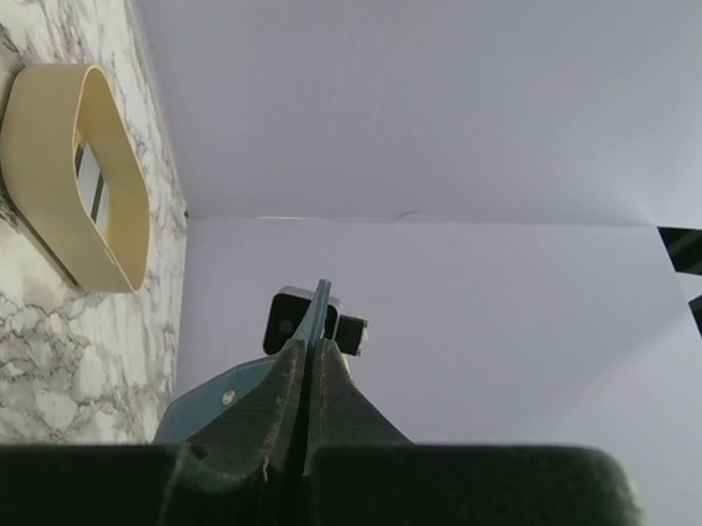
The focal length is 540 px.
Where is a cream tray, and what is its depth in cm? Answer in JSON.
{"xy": [35, 164], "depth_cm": 29.3}
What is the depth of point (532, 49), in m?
0.67
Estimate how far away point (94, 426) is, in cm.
46.1
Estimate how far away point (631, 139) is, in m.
0.83
